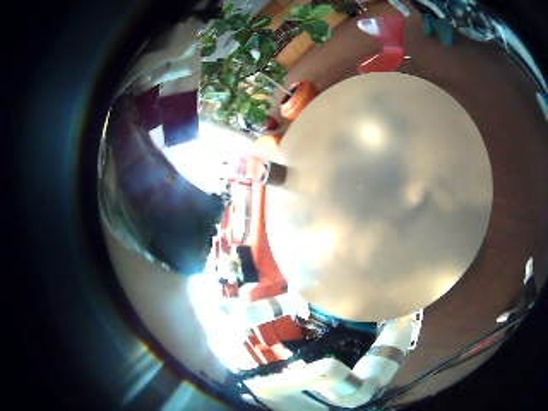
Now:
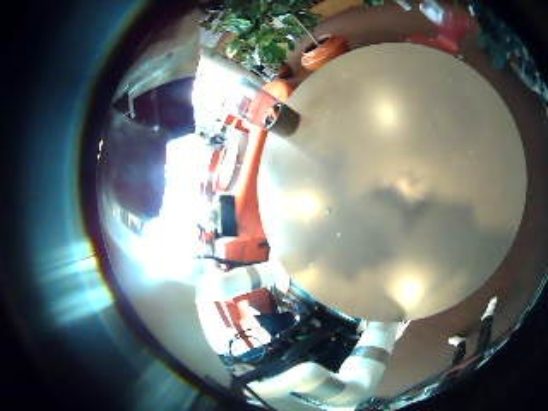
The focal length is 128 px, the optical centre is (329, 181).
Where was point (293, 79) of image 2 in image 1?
[279, 129]
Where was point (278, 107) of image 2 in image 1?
[266, 165]
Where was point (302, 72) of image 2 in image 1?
[285, 122]
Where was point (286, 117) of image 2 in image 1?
[275, 171]
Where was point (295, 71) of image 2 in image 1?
[279, 121]
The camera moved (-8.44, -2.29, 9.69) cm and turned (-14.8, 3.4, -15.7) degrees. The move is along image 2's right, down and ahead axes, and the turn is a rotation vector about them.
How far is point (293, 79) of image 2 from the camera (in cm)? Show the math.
Same point in image 1: (279, 129)
Lens distortion: too large to triangulate
Depth by eye ≈ 220.2 cm
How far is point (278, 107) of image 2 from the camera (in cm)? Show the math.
Same point in image 1: (266, 165)
Lens distortion: too large to triangulate
Depth by eye ≈ 39.0 cm
